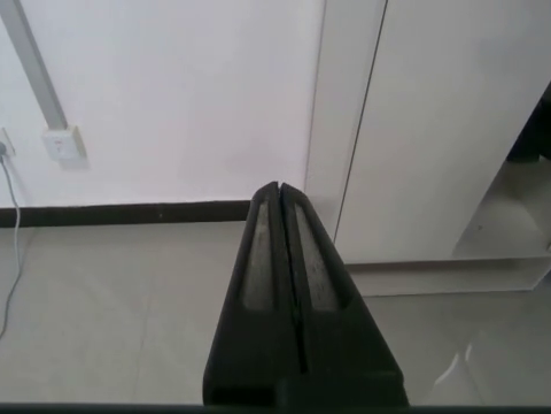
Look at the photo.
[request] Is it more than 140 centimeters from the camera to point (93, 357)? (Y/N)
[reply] N
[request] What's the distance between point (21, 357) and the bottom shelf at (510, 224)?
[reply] Roughly 101.8 centimeters
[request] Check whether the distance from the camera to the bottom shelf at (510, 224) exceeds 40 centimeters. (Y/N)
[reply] Y
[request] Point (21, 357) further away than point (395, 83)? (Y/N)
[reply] Y
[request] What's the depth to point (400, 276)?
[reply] Roughly 85.8 centimeters
